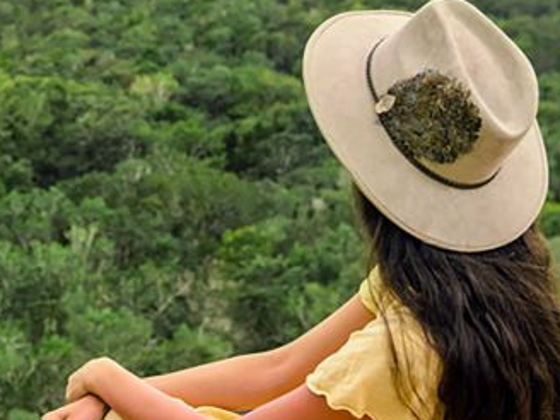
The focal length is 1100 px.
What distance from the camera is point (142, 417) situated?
10.1ft

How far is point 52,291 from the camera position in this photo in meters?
20.5

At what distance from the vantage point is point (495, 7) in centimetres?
5492

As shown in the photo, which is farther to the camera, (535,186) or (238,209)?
(238,209)

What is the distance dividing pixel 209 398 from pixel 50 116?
29.0 metres

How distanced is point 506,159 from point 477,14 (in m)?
0.36

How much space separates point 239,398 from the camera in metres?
3.44

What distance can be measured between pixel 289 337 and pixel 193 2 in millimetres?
33008

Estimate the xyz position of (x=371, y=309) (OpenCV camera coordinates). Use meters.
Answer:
(0.24, 0.28, 3.23)

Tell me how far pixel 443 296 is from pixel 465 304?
6 centimetres

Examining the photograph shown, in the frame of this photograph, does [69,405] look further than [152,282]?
No

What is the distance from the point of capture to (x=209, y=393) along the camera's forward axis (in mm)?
3451

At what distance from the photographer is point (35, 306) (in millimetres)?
20082

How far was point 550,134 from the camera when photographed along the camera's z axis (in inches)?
1440

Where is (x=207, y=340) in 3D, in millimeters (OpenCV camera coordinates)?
(-1265, 2221, 18968)

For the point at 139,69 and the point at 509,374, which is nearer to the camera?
the point at 509,374

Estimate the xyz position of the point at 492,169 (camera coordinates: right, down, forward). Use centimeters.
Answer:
(48, -10, 275)

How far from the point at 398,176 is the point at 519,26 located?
48.9 metres

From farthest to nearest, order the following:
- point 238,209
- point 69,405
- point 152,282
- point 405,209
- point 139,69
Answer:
point 139,69
point 238,209
point 152,282
point 69,405
point 405,209

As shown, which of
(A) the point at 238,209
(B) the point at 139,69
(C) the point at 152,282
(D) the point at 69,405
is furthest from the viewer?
(B) the point at 139,69

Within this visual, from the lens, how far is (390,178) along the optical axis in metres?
2.76

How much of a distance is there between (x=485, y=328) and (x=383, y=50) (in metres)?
0.71

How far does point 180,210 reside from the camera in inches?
1026
